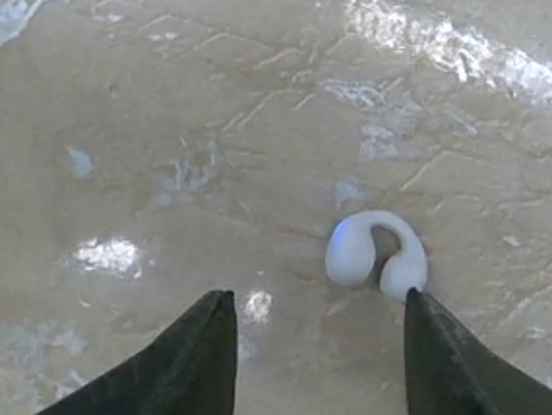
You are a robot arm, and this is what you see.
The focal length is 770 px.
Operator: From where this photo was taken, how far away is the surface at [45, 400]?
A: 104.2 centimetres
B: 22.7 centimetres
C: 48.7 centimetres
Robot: B
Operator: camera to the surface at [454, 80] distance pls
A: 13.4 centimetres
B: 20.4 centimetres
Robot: B
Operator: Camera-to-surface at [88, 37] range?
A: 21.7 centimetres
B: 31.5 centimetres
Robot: A
